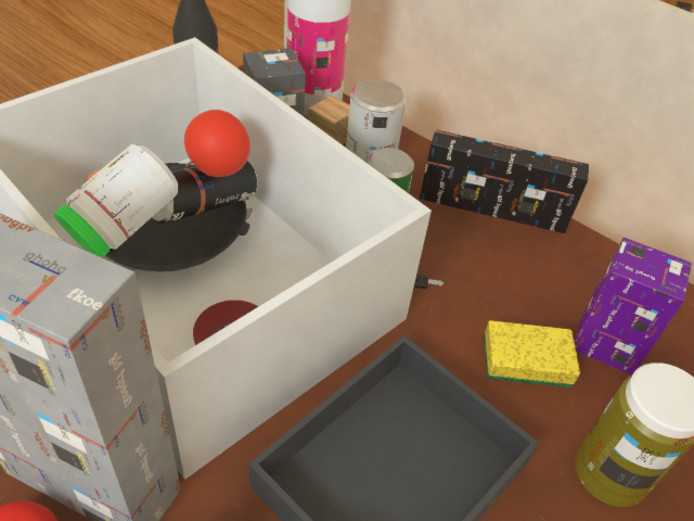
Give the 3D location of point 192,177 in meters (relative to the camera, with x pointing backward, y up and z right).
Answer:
(-0.758, 0.092, -0.171)

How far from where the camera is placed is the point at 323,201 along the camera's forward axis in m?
0.788

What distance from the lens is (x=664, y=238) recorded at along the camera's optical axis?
1050 mm

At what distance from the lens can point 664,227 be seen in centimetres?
104.0

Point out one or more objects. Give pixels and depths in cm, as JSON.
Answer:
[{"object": "can", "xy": [374, 117], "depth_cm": 89.4}, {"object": "jar", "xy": [639, 435], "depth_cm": 57.1}, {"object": "sponge", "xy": [530, 354], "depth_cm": 73.5}, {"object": "cube", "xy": [331, 117], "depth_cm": 96.5}]

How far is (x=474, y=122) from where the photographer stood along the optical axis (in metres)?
1.170

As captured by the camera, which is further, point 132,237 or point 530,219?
point 530,219

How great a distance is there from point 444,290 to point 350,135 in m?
0.261

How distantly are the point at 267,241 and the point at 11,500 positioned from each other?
0.394 metres

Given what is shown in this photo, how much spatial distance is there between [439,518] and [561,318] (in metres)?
0.299

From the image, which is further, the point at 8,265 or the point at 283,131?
the point at 283,131

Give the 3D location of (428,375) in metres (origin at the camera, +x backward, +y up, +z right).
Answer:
(-0.709, -0.118, 0.085)

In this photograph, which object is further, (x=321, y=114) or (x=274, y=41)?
(x=274, y=41)

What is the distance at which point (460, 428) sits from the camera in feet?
2.280

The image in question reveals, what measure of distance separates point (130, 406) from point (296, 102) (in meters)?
0.562

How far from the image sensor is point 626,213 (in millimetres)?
1070

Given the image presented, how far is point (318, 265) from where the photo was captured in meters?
0.833

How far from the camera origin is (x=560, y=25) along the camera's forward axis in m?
0.979
